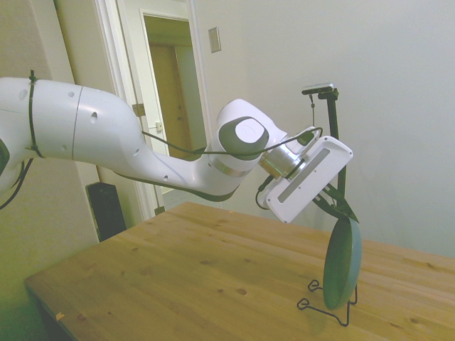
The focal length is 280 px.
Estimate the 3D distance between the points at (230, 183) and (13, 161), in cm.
32.6
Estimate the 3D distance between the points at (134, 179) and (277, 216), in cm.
28.7
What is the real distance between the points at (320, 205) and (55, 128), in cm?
47.1
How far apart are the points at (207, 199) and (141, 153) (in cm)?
17.1
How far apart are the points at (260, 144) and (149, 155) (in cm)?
19.7
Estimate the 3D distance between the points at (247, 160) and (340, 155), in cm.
19.5
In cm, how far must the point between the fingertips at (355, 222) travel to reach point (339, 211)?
4.1
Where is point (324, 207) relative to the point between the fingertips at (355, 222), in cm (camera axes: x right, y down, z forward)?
-6.2, -2.9, -0.1
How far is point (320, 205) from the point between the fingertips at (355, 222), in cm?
7.6
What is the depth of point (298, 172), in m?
0.557
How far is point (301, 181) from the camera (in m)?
0.557
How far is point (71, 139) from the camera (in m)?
0.372
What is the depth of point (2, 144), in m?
0.326
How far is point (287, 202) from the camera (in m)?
0.563
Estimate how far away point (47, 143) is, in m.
0.368
